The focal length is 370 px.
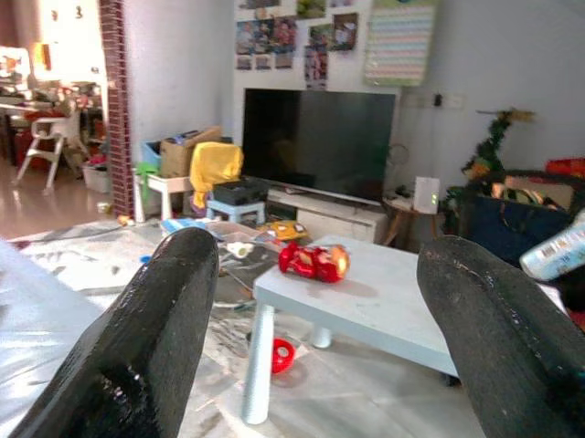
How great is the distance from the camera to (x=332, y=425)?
1138 mm

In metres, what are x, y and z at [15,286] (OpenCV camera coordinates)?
(-0.303, 0.074, 0.402)

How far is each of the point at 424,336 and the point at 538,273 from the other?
2.489 feet

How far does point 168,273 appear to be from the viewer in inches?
2.88

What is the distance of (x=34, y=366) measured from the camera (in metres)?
0.29

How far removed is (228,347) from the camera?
1456mm

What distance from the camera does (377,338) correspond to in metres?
0.84

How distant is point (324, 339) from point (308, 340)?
7.9 cm

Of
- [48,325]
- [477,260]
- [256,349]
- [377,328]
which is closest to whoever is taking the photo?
[477,260]

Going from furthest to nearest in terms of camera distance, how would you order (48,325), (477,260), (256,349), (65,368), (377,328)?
(256,349) → (377,328) → (48,325) → (477,260) → (65,368)

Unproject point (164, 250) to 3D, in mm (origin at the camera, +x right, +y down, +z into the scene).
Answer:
(-30, 7, 84)

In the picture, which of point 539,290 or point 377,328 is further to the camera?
point 377,328

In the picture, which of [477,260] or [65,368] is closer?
[65,368]

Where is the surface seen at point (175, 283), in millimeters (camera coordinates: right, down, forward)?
(-23, 12, 71)

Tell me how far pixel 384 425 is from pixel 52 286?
1081 mm

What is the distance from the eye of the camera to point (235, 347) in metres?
1.46

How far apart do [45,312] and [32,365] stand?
0.269 feet

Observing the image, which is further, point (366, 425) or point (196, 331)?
point (366, 425)

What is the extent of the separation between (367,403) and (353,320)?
0.54 metres

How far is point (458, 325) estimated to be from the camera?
0.265 feet

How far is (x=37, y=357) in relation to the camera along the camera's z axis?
0.30 m

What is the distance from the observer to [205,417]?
113.7cm

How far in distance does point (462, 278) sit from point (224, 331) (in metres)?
1.57
